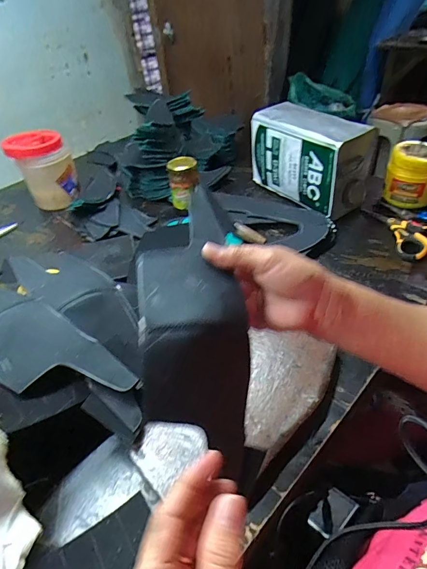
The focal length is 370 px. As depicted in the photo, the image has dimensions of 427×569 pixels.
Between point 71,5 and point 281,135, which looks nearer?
point 281,135

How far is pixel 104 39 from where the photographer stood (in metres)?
1.516

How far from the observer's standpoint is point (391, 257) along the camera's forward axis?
61.2 cm

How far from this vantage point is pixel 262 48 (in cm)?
223.6

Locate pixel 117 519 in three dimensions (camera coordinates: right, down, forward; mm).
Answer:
(-92, 226, 356)

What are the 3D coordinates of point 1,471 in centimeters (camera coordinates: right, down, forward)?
(-18.7, 16.5, 32.7)

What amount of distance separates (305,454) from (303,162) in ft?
1.686

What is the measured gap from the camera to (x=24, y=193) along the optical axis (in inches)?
36.24

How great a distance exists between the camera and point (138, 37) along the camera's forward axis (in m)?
2.373

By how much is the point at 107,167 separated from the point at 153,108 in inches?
7.86

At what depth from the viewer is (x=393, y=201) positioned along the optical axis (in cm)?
70.8

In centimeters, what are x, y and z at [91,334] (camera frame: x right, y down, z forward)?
(-13.8, 5.6, 41.7)

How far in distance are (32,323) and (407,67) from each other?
1764mm

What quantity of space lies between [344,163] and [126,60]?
4.555 ft

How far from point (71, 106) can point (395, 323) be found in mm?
1524

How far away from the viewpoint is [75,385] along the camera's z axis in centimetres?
40.5

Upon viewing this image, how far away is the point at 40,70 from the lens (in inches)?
53.52

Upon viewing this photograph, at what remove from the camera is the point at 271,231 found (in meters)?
0.710

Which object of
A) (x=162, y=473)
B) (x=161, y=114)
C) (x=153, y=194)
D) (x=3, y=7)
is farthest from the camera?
(x=3, y=7)

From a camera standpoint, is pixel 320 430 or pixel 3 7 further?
pixel 3 7

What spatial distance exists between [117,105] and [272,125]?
3.609ft

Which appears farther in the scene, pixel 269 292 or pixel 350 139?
pixel 350 139

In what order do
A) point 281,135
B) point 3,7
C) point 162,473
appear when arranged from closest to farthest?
1. point 162,473
2. point 281,135
3. point 3,7
